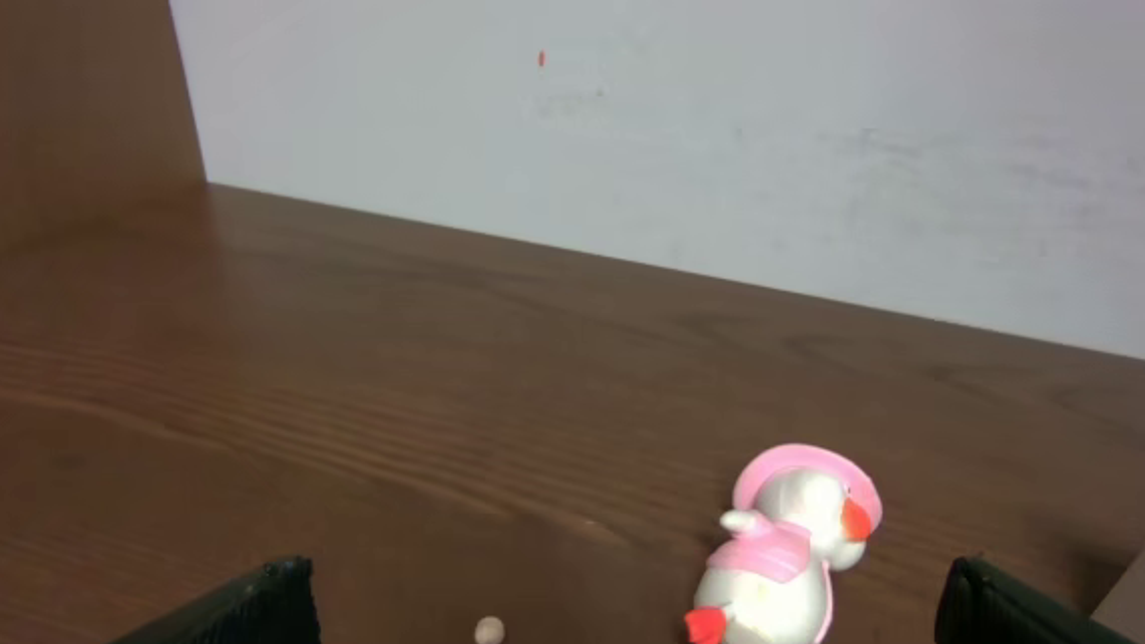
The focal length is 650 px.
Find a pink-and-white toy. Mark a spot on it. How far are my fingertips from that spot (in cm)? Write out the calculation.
Where the fingertips would meet: at (611, 593), depth ≈ 9.5 cm
Pink-and-white toy: at (803, 520), depth ≈ 28.7 cm
Ahead = object depth − fingertip depth = 28.7 − 9.5 = 19.2 cm
Right of the fingertips ≈ 8.2 cm
Down from the fingertips ≈ 3.6 cm
Distance = √(ahead² + right² + down²) = √(19.2² + 8.2² + 3.6²) = 21.2 cm
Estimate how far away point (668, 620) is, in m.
0.288
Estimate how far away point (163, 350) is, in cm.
41.5
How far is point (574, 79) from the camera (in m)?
0.553
